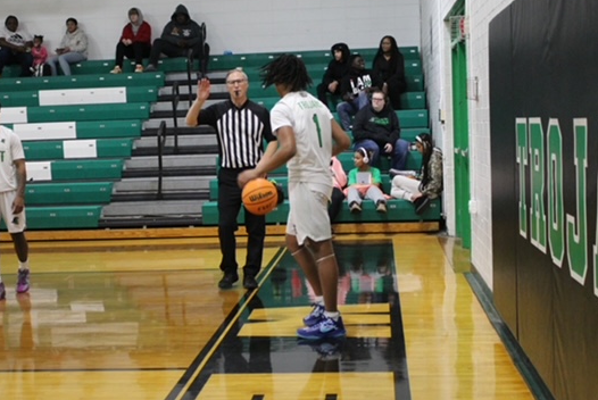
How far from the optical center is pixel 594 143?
3.55 m

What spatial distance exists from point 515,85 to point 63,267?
20.0ft

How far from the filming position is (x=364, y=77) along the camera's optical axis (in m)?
14.2

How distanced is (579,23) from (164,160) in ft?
34.8

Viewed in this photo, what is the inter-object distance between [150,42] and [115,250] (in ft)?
19.2

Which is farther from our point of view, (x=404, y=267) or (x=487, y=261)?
(x=404, y=267)

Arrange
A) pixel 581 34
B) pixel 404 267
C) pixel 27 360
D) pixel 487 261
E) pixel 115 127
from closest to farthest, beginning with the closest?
pixel 581 34
pixel 27 360
pixel 487 261
pixel 404 267
pixel 115 127

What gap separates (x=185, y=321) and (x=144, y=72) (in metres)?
9.54

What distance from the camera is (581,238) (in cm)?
379

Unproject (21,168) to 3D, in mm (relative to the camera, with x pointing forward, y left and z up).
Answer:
(8156, 2328, 262)

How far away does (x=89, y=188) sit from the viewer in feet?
43.8

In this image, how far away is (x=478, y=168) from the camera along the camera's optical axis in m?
8.01

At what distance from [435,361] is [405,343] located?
19.3 inches

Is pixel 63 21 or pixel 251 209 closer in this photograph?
pixel 251 209

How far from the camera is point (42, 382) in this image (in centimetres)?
545

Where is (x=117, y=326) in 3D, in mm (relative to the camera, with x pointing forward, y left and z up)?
(6927, 1289, -901)

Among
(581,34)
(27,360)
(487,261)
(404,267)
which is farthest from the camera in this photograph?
(404,267)

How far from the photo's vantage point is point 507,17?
18.5 ft

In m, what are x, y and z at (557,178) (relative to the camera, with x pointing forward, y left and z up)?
(4.21, -1.11, 0.09)

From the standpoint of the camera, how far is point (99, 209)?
1295 cm

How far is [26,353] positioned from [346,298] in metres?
2.59

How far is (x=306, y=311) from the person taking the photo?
7.13m

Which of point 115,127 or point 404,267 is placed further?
point 115,127
